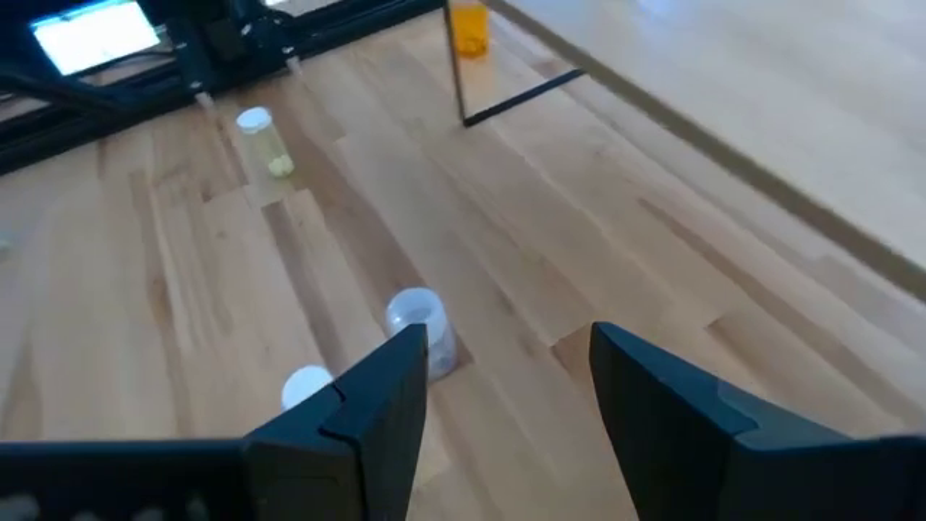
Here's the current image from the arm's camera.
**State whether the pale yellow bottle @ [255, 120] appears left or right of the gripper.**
Left.

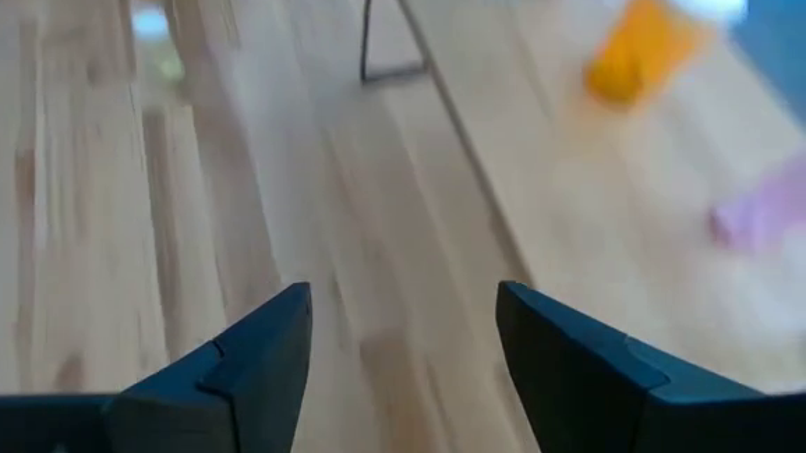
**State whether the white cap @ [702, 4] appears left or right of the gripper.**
Right.

